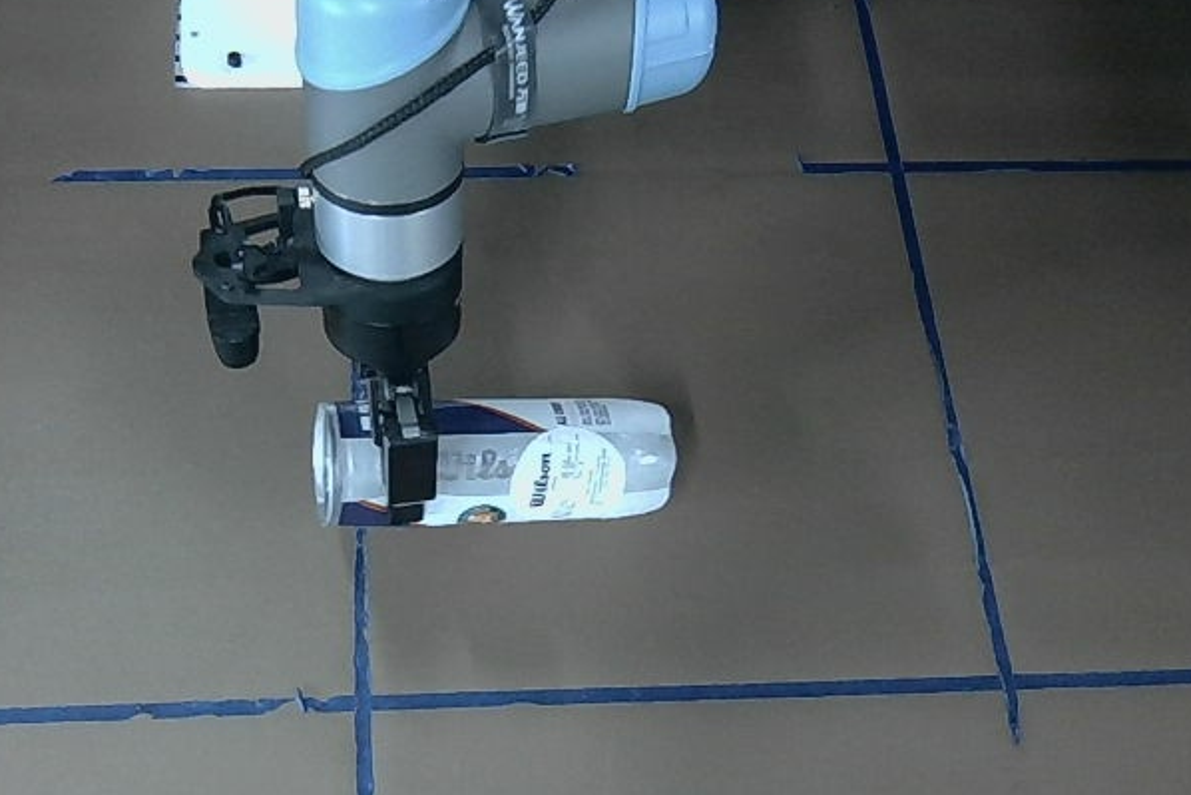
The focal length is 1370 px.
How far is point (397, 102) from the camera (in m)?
0.604
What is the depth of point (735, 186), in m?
1.007
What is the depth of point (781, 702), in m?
0.849
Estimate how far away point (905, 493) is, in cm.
91.1
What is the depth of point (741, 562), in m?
0.883
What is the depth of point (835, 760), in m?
0.834
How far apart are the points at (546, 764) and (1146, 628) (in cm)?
39.7
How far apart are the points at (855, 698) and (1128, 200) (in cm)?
45.8
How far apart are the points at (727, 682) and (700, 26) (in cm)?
39.4
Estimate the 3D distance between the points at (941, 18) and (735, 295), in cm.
32.1
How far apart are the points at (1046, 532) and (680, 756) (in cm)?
29.4
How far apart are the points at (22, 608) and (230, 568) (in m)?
0.128
